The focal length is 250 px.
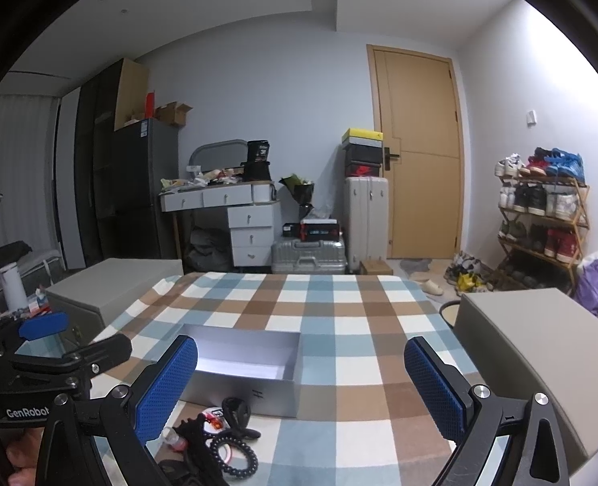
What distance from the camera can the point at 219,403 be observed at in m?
0.242

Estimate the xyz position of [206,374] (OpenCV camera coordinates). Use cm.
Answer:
(-10.3, 14.3, 23.1)

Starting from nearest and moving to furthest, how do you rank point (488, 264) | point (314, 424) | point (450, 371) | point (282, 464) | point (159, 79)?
point (450, 371) → point (282, 464) → point (314, 424) → point (488, 264) → point (159, 79)

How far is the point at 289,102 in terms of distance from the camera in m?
1.992

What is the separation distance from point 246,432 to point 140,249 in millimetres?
2227

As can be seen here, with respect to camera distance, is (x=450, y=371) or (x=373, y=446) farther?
(x=373, y=446)

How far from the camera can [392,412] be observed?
22.9cm

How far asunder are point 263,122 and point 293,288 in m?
1.908

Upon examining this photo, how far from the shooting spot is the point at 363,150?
5.496ft

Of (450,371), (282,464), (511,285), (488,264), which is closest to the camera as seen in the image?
(450,371)

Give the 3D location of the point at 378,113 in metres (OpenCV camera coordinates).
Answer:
(0.709, -1.182, 1.943)

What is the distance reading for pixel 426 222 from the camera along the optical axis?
2126 millimetres

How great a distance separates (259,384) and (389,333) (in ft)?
0.881

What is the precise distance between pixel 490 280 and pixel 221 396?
1.934 m

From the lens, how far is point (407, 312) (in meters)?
0.466

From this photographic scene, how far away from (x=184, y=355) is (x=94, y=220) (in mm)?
2886

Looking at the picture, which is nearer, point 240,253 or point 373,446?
point 373,446

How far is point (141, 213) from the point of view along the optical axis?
1.834 meters

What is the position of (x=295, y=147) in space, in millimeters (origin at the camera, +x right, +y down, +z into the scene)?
(-34, -849, 2089)

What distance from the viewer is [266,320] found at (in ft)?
1.523

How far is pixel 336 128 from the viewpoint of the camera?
2.016m

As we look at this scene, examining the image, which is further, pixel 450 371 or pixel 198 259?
pixel 198 259

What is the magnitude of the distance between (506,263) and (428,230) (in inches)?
37.95
